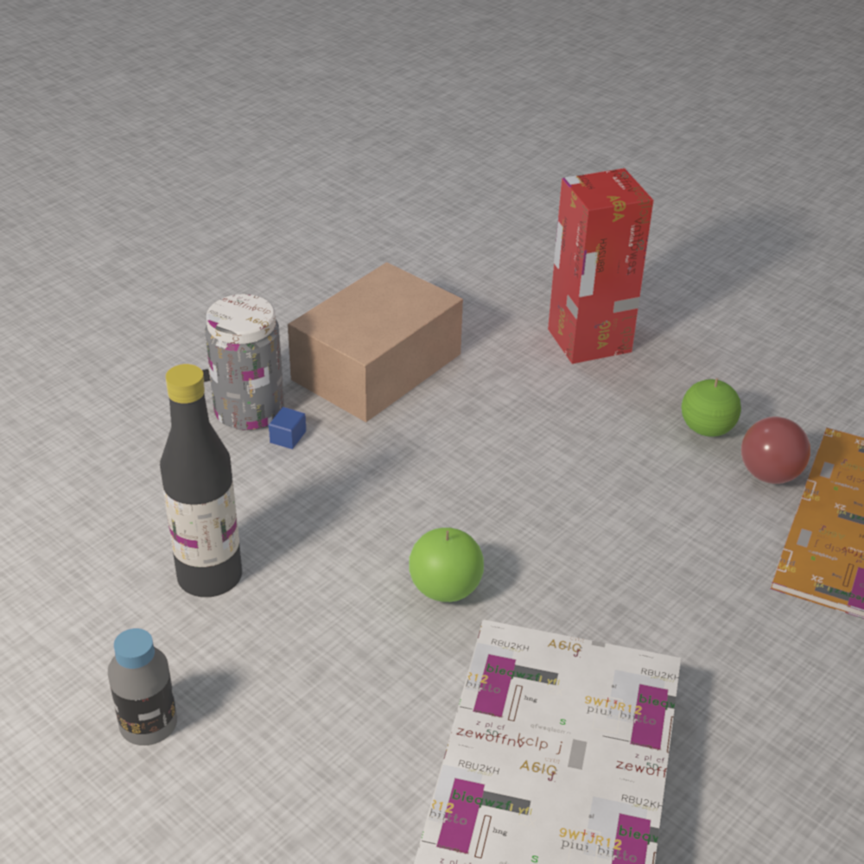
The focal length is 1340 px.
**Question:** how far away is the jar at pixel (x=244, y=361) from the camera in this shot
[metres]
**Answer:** 1.32

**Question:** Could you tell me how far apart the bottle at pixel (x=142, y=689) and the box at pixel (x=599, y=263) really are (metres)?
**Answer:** 0.66

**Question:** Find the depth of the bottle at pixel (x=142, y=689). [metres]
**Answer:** 1.04

